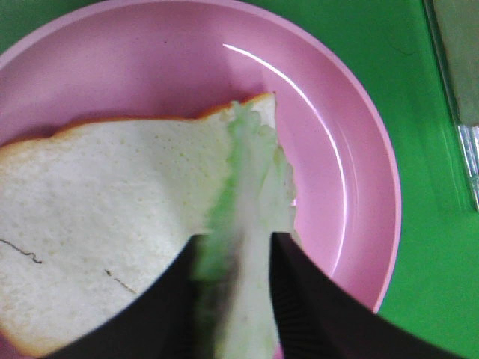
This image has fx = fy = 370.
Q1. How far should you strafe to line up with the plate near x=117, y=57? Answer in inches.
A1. About 2.0 in to the left, I think.

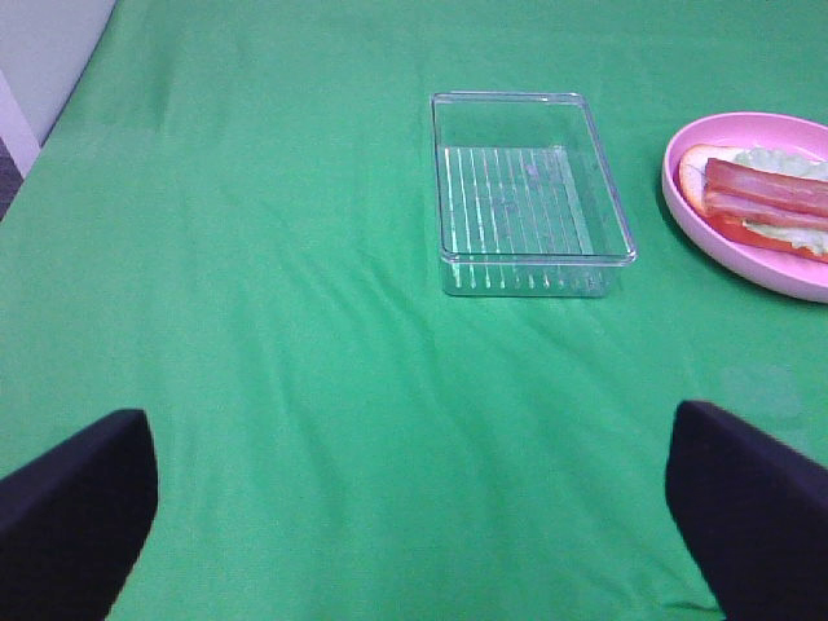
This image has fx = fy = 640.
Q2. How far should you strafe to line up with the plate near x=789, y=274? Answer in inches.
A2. About 10.7 in to the right, I think.

